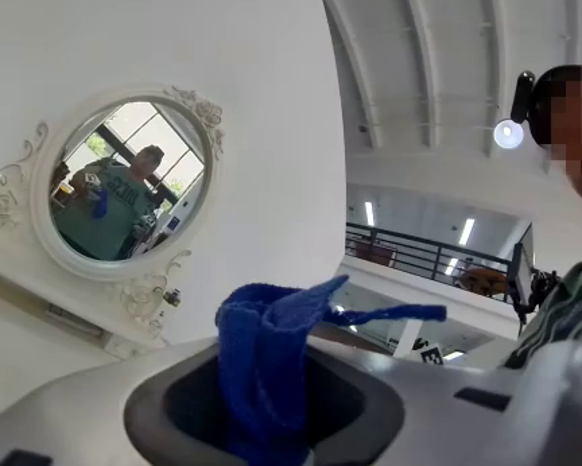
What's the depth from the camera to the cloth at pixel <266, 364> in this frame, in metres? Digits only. 0.076
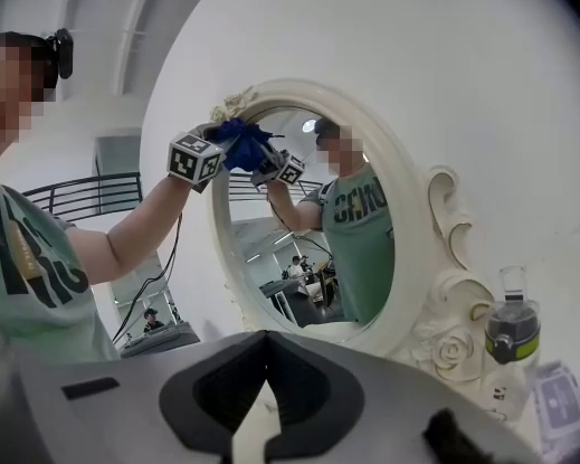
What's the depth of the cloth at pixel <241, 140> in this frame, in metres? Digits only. 0.377
